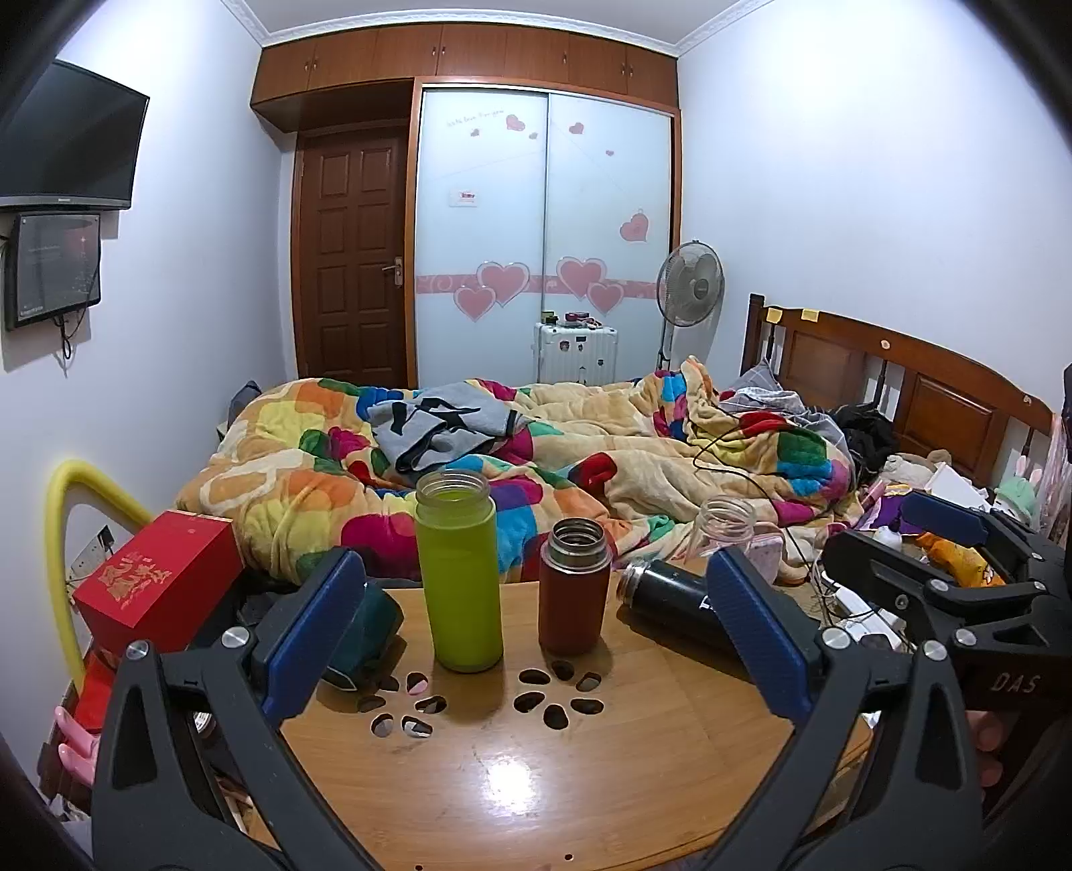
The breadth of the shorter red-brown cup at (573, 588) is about 5.9 centimeters.
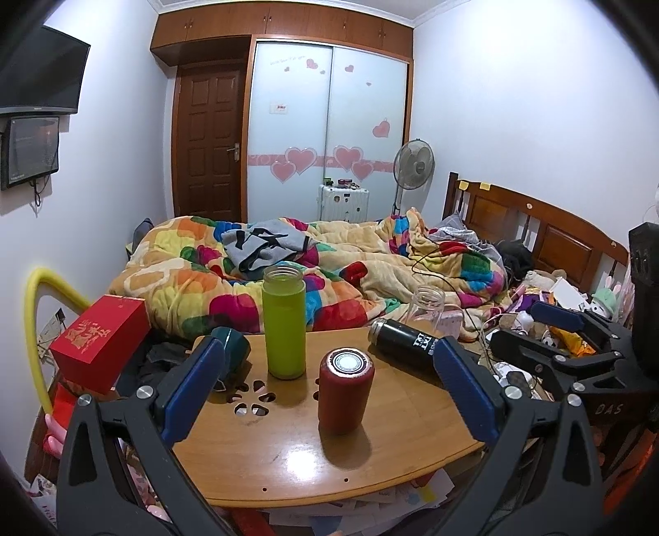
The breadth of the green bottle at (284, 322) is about 6.1 centimeters.
